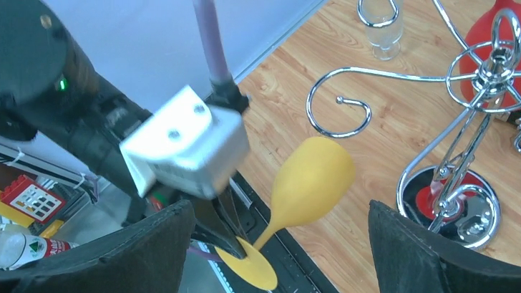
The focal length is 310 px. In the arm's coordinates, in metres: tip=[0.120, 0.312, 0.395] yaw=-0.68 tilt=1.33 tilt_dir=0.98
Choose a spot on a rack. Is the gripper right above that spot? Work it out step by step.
Rack: pixel (447, 198)
Spot straight below the gripper: (367, 280)
Offset right in the picture ≈ 0.114 m
Offset up in the picture ≈ 0.073 m
Picture right, in the arm's axes = (cos(yaw), sin(yaw)) = (cos(-0.68), sin(-0.68)) = (0.778, -0.629)
Picture up, in the arm's axes = (-sin(yaw), cos(yaw)) = (0.629, 0.778)
Move = offset right × picture right + offset up × picture up = 0.114 × (0.778, -0.629) + 0.073 × (0.629, 0.778) = (0.135, -0.015) m
New position = tip + move = (0.120, 0.312) + (0.135, -0.015) = (0.255, 0.297) m
Distance to move = √(0.135² + (-0.015)²) = 0.136 m
Lined up (within 0.02 m)? 0.136 ≥ 0.02, so no
